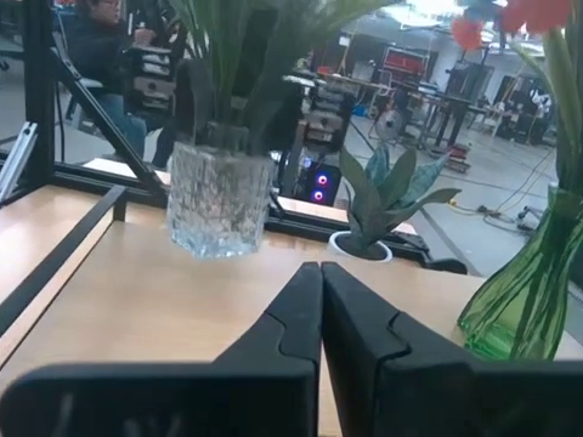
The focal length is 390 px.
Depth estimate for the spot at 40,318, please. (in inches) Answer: Depth: 8.9 inches.
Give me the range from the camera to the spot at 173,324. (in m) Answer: 0.248 meters.
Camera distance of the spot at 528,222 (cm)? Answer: Approximately 354.1 centimeters.
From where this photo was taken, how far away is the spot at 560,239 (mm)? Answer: Maybe 257 millimeters.
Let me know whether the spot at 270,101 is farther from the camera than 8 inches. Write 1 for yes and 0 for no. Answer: 1
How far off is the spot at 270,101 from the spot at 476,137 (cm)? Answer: That's roughly 432.3 centimeters.
